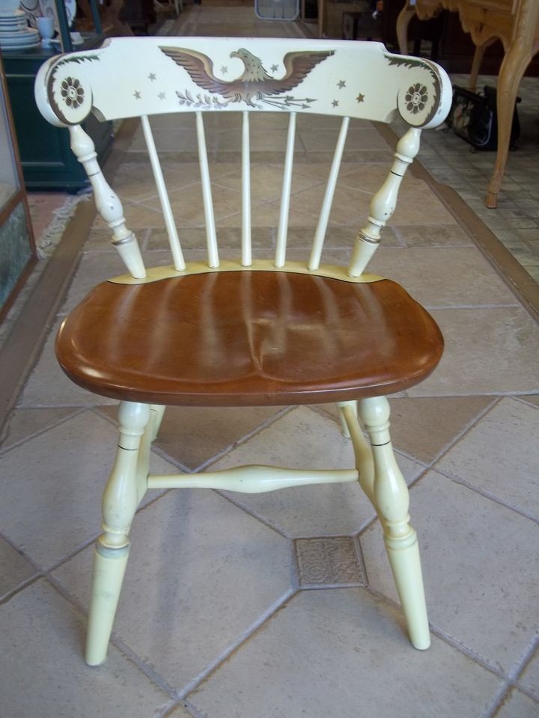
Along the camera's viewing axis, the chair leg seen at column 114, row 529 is 4.0 ft out.
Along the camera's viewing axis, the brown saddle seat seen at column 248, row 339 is 4.0 ft out.
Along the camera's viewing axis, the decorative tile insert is 4.7 ft out.
